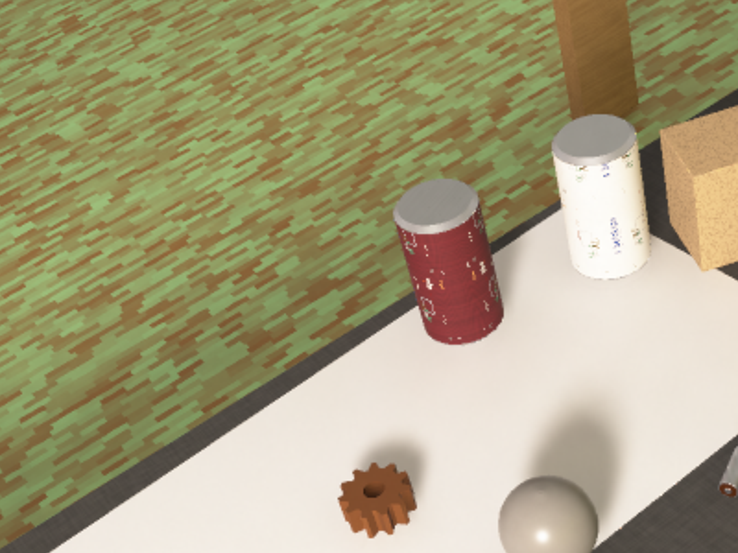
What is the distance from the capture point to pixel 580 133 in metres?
1.118

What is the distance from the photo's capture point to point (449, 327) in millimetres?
1129

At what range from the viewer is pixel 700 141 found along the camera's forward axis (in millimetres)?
1121

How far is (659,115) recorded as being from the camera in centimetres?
244.6

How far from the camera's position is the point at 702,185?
1093mm

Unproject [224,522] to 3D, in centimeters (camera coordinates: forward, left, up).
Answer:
(105.5, 10.6, -18.1)

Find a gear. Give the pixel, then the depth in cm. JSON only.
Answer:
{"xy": [377, 500], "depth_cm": 100.6}

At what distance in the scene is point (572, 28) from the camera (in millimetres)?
2320

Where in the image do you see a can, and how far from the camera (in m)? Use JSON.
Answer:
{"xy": [602, 196], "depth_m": 1.107}

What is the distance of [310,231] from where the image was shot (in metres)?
2.418

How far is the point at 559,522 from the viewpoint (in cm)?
90.3
